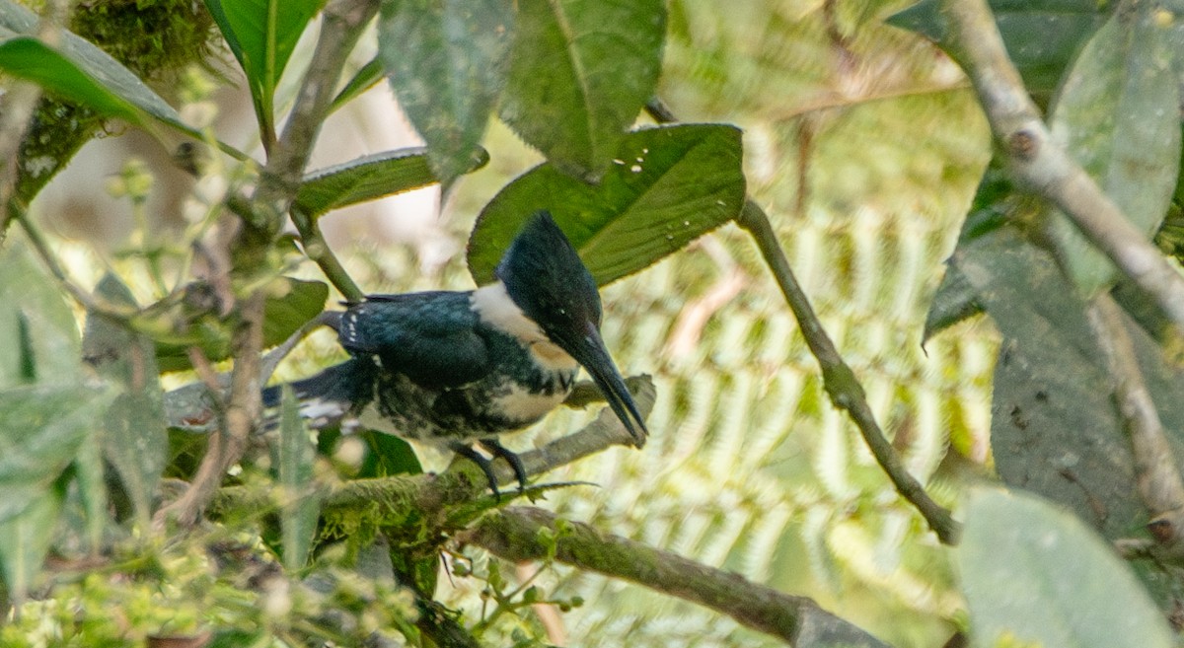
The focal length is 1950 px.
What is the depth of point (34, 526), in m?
0.678
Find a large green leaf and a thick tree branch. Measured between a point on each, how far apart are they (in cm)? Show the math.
Large green leaf: pixel (626, 200), depth ≈ 101.8 cm
Thick tree branch: pixel (845, 378), depth ≈ 104.4 cm
Offset across the image ≈ 15.0 cm
Depth offset = 104.4 - 101.8 = 2.6 cm
Distance = sqrt(offset across the image^2 + depth offset^2) = sqrt(15.0^2 + 2.6^2) = 15.2 cm
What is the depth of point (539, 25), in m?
0.858
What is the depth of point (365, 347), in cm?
126.7
